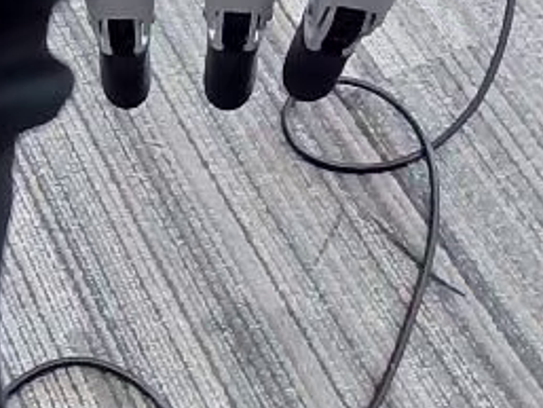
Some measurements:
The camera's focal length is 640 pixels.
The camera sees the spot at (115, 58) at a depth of 6.2 in.
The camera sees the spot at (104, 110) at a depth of 17.6 in.
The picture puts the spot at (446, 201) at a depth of 18.9 in.
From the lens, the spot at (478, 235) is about 18.7 in away.
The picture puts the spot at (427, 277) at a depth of 17.6 in.
